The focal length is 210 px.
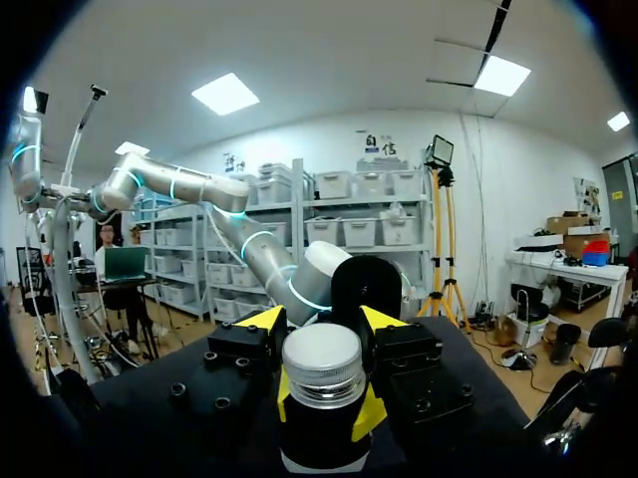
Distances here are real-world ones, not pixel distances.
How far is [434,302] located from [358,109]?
2280 mm

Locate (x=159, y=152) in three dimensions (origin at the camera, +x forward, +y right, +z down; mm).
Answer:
(2727, -3024, -1594)

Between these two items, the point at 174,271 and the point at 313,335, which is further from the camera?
the point at 174,271

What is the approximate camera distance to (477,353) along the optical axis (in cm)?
32.9

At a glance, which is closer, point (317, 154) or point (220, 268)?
point (220, 268)

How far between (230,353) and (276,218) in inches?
83.48

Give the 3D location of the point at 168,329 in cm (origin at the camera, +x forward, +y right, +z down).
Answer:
(167.4, -170.2, 97.9)

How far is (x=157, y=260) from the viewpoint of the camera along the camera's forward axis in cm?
230.2

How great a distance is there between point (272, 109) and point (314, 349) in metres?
2.744

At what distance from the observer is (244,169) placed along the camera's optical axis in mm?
2631

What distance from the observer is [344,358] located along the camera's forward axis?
0.268 feet

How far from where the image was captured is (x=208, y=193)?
1.663ft

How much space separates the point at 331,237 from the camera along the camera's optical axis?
71.12 inches

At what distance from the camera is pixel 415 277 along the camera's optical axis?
1.983 metres

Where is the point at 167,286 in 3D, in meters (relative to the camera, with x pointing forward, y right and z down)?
(2.185, -2.092, 0.624)

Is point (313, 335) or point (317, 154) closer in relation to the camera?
point (313, 335)

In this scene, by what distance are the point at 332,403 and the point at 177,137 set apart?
12.218 ft

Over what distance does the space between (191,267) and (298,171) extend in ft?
5.352

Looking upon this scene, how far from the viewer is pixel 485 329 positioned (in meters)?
1.612

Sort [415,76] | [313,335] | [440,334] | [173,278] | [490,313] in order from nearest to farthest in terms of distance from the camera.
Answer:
1. [313,335]
2. [440,334]
3. [415,76]
4. [490,313]
5. [173,278]

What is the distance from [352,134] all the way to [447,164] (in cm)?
121.7

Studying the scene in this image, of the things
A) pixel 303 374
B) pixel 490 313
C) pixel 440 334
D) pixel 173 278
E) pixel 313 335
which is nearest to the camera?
pixel 303 374

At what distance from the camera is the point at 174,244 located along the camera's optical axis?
7.182 feet
